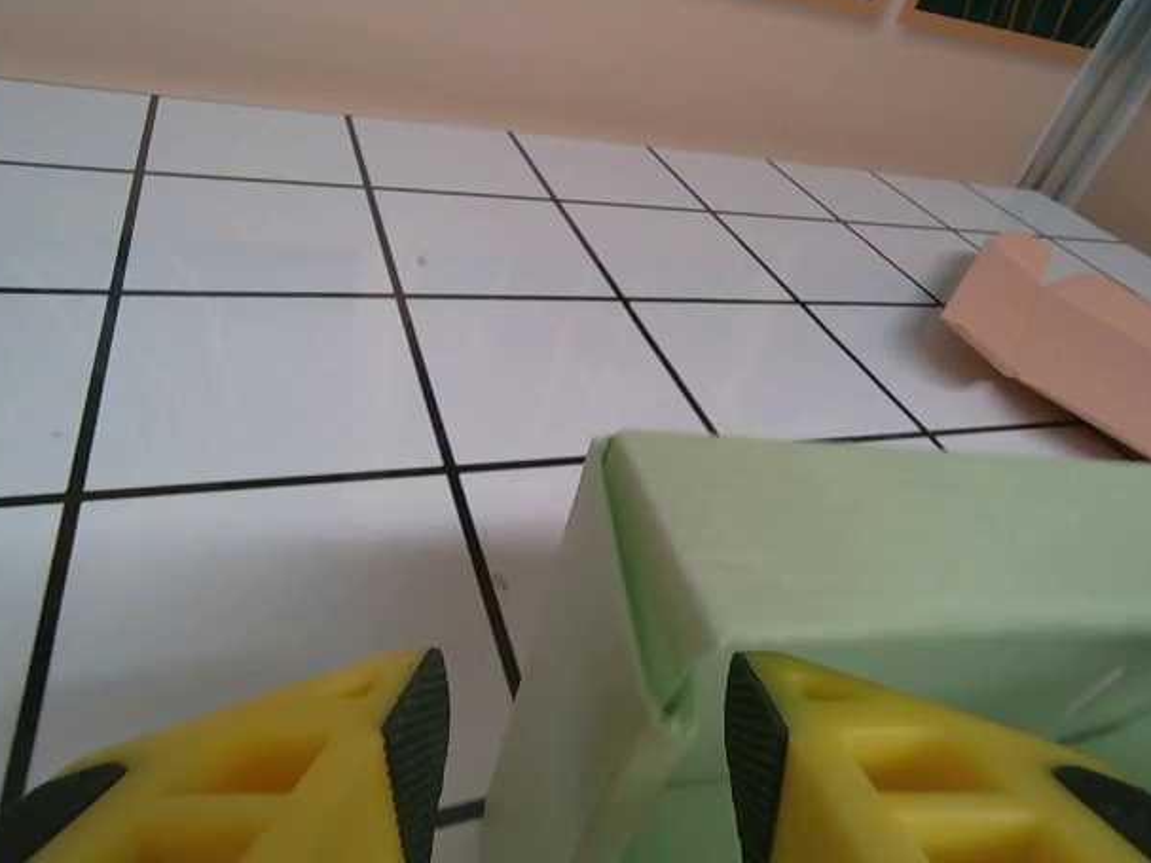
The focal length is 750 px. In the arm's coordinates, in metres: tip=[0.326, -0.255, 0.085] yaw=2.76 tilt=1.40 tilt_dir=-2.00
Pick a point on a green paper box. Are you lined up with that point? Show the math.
Green paper box: pixel (1004, 588)
Where the gripper would land if it went straight down: (587, 685)
Error right in the image ≈ 0.050 m
Error up in the image ≈ 0.008 m
Image right, in the arm's axes = (cos(yaw), sin(yaw)) = (cos(2.76), sin(2.76)) = (-0.928, 0.372)
Image up, in the arm's axes = (-sin(yaw), cos(yaw)) = (-0.372, -0.928)
Move = error right × image right + error up × image up = 0.050 × (-0.928, 0.372) + 0.008 × (-0.372, -0.928) = (-0.049, 0.011) m
Goal = tip + move = (0.326, -0.255) + (-0.049, 0.011) = (0.277, -0.244) m
Length of the move = √((-0.049)² + 0.011²) = 0.050 m
Lined up (within 0.02 m)? 0.050 ≥ 0.02, so no
